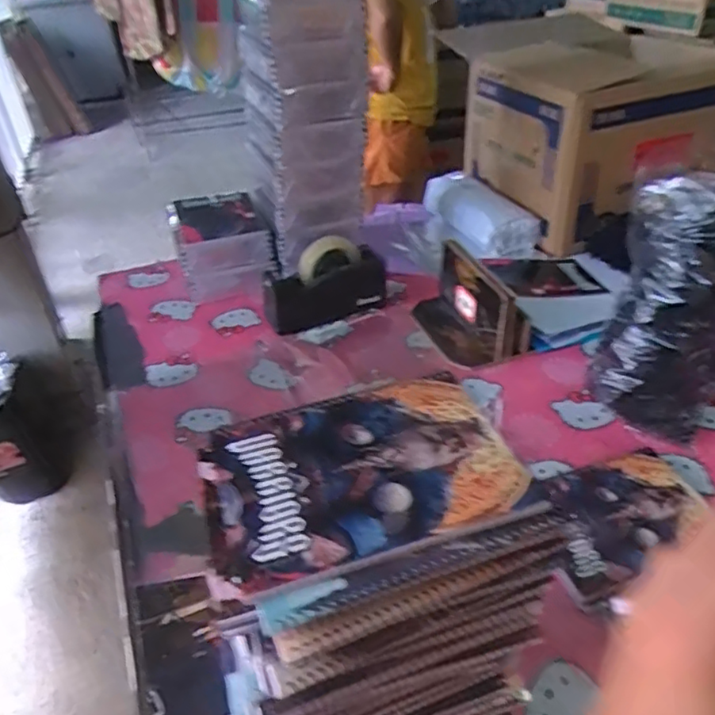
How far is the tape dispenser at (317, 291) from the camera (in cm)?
102.0
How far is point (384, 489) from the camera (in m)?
0.42
